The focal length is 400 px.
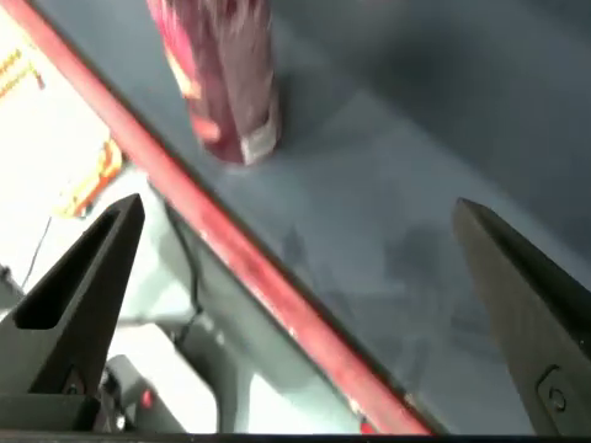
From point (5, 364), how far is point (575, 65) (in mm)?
391

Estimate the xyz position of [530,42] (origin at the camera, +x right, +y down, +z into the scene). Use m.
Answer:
(0.184, -0.141, 0.324)

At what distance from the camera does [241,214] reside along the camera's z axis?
0.957 feet

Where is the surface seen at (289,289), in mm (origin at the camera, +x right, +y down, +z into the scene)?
(-4, 47, 277)

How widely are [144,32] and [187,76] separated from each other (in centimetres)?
16.5

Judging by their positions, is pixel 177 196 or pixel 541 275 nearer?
pixel 541 275

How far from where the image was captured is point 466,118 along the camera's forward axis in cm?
30.8

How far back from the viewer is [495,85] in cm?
31.5

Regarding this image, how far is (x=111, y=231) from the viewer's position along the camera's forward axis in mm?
98

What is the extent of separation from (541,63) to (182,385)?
38.97 inches

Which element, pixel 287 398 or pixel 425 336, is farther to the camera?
pixel 287 398

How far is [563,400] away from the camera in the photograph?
0.257 feet

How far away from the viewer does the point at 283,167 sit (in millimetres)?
301

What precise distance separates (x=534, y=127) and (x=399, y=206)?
0.118 meters

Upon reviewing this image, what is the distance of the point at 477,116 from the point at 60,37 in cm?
36.4

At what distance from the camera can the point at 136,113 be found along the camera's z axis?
0.323 metres

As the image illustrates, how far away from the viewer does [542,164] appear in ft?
0.968

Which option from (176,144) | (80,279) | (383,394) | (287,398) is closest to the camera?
(80,279)

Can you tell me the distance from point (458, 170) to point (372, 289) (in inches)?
4.25

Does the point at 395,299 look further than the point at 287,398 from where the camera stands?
No

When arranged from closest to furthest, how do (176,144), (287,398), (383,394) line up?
1. (383,394)
2. (176,144)
3. (287,398)

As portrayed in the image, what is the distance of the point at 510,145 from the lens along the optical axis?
300mm

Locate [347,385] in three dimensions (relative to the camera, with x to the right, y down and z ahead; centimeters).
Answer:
(3.4, 10.7, 26.3)
